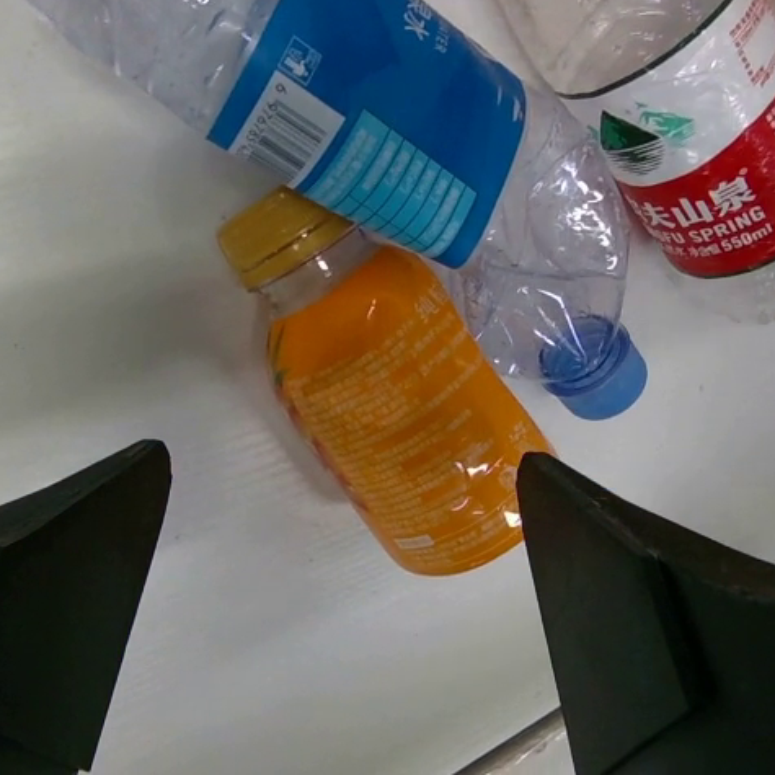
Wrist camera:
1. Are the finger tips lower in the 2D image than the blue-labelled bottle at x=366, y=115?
Yes.
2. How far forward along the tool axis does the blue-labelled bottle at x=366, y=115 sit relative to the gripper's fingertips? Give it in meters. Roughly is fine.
0.05
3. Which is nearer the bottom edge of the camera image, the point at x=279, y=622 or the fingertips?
The point at x=279, y=622.
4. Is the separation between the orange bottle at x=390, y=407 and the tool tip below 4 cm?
Yes.
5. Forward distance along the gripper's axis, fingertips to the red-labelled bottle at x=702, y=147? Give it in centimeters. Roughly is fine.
10
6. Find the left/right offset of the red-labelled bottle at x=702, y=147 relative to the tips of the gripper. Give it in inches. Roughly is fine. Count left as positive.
-4
